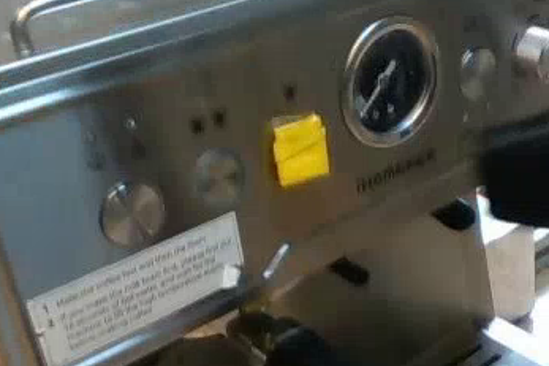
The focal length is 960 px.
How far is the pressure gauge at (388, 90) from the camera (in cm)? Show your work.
True size ≈ 4.4 cm
Opposite edges: (385, 147), (393, 19)
Size in the image = √((393 - 385)² + (147 - 19)²) = 128 px
Depth = focal length × true size / size in the image = 960 × 4.4 / 128 = 33.0 cm
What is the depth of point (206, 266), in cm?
30.2
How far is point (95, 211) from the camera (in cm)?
26.9
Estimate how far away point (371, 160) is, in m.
0.336
